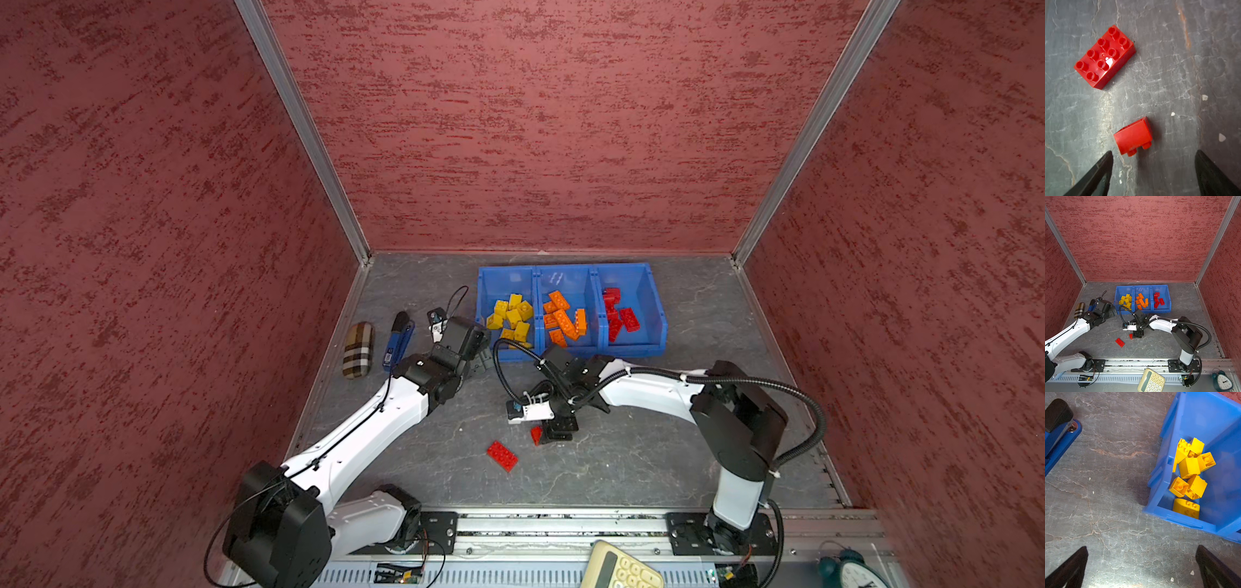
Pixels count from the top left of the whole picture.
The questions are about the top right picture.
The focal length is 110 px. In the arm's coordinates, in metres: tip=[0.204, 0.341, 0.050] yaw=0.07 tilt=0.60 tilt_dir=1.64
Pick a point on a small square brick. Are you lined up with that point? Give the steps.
Small square brick: pixel (1132, 136)
Spot straight below the gripper: (1150, 145)
Gap right in the image: about -0.016 m
Gap up in the image: about 0.016 m
Image right, in the arm's axes = (cos(yaw), sin(yaw)) = (cos(0.07), sin(0.07)) = (0.998, 0.070)
Image up, in the arm's axes = (-sin(yaw), cos(yaw)) = (-0.070, 0.998)
Move = gap right * image right + gap up * image up = -0.016 * (0.998, 0.070) + 0.016 * (-0.070, 0.998) = (-0.017, 0.015) m
Goal = tip + move = (0.204, 0.341) + (-0.017, 0.015) = (0.187, 0.356) m
Distance to move = sqrt((-0.017)^2 + 0.015^2) = 0.023 m
Lined up (within 0.02 m)? 0.023 >= 0.02, so no
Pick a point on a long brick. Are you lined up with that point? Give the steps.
Long brick: pixel (1105, 56)
Spot straight below the gripper: (1150, 145)
Gap right in the image: about -0.050 m
Gap up in the image: about 0.093 m
Image right, in the arm's axes = (cos(yaw), sin(yaw)) = (cos(0.07), sin(0.07)) = (0.998, 0.070)
Image up, in the arm's axes = (-sin(yaw), cos(yaw)) = (-0.070, 0.998)
Move = gap right * image right + gap up * image up = -0.050 * (0.998, 0.070) + 0.093 * (-0.070, 0.998) = (-0.056, 0.089) m
Goal = tip + move = (0.204, 0.341) + (-0.056, 0.089) = (0.148, 0.430) m
Distance to move = sqrt((-0.056)^2 + 0.089^2) = 0.105 m
Lined up (within 0.02 m)? 0.105 >= 0.02, so no
